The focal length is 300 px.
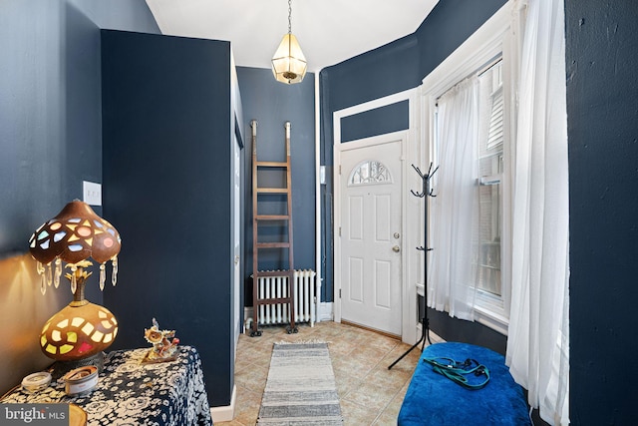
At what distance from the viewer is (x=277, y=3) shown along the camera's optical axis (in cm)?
248

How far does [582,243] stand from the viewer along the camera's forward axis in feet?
2.16

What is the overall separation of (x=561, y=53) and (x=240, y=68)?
3.09 m

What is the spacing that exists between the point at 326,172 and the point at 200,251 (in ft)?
6.71

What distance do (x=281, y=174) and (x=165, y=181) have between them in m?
1.82

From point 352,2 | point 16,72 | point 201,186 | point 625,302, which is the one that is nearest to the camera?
point 625,302

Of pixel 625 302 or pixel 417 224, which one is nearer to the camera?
pixel 625 302

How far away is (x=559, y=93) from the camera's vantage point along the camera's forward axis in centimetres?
120

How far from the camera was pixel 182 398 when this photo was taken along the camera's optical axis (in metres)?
1.08

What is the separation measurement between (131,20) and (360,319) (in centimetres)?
329

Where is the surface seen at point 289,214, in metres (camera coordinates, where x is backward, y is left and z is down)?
(-3.37, 0.33, 0.02)

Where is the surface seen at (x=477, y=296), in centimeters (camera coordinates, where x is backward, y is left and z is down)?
(-210, -109, 58)

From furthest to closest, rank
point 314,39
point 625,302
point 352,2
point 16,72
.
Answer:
point 314,39
point 352,2
point 16,72
point 625,302

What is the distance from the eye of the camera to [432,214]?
2656mm

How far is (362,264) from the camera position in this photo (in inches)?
131

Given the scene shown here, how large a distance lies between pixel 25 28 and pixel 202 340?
165cm

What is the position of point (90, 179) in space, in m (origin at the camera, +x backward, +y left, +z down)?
(-1.58, 1.19, -0.18)

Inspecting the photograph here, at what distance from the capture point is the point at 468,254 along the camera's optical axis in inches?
82.4

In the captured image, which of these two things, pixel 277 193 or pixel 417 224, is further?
pixel 277 193

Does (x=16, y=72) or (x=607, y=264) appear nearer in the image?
(x=607, y=264)

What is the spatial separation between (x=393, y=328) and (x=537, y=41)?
262 centimetres

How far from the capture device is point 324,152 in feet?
11.7

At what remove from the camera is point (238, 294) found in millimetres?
2912
